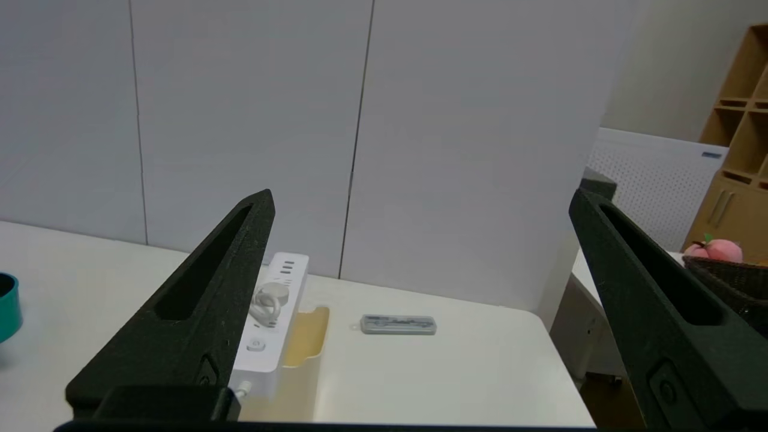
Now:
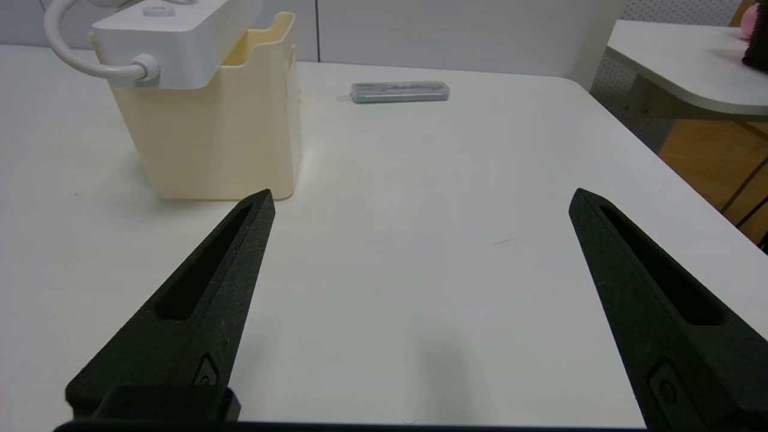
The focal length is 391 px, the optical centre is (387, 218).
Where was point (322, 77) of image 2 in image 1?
[340, 298]
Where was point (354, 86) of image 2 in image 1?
[364, 318]
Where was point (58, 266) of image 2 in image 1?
out of view
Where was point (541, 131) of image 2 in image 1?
[504, 376]
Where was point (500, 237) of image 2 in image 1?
out of view
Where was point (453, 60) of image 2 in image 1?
[444, 290]
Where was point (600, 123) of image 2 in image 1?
[552, 370]
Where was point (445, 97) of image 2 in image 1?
[433, 332]
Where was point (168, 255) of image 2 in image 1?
out of view
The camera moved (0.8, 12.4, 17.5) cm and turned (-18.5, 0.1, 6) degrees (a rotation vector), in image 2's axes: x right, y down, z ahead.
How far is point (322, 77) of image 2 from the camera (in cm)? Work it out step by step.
Match in image 1: (340, 298)
Lens distortion: small
With the camera's turn undone = (340, 298) rotated by (18.5, -0.1, -6) degrees = (342, 175)
Disparity in y = 175 − 77 = 98 px
Pixels from centre = 175 − 218 = -43 px
Depth = (focal length × move down − pixels from centre × move ahead) ÷ disparity = (391 × 12.4 − (-43) × 17.5) ÷ 98 = (4848.4 − (-752.5)) ÷ 98 = 5600.9 ÷ 98 = 57.2 cm
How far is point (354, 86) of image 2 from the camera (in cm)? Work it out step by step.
Match in image 1: (364, 318)
Lens distortion: small
With the camera's turn undone = (364, 318) rotated by (18.5, -0.1, -6) degrees = (368, 192)
Disparity in y = 192 − 86 = 106 px
Pixels from centre = 192 − 218 = -26 px
Depth = (focal length × move down − pixels from centre × move ahead) ÷ disparity = (391 × 12.4 − (-26) × 17.5) ÷ 106 = (4848.4 − (-455)) ÷ 106 = 5303.4 ÷ 106 = 50.0 cm
